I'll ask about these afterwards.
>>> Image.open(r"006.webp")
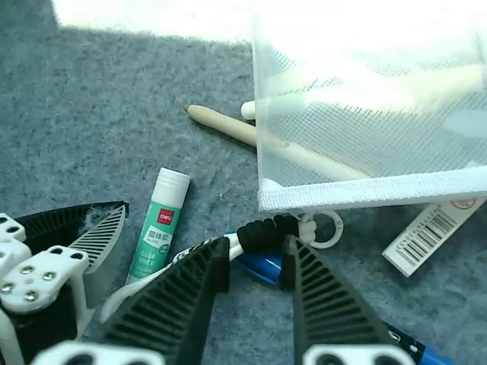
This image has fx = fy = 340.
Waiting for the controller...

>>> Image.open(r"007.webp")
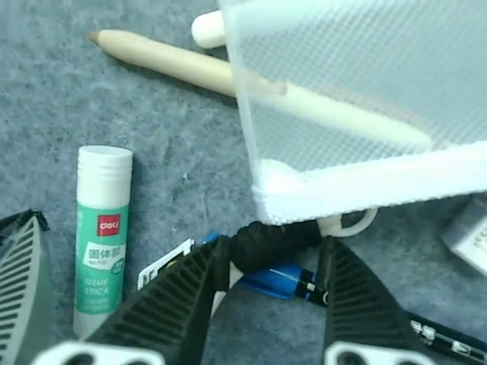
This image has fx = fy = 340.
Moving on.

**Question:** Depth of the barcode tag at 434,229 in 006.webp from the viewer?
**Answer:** About 15.5 centimeters from the camera.

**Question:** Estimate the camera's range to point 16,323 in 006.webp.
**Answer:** The depth is 12.1 centimeters.

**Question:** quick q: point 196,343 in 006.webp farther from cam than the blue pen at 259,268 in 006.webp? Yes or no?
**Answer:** no

